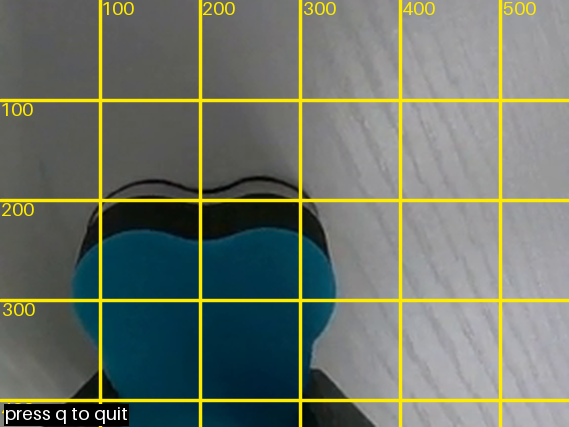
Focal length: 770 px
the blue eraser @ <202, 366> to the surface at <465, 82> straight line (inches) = 2.5
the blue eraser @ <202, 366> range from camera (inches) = 4.8
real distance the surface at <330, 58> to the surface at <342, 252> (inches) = 1.5
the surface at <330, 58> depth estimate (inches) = 5.1
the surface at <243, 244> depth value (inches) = 4.5
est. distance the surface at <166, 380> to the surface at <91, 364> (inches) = 1.5
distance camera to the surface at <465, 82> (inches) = 5.3
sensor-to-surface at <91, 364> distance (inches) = 6.0
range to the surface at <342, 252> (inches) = 5.8
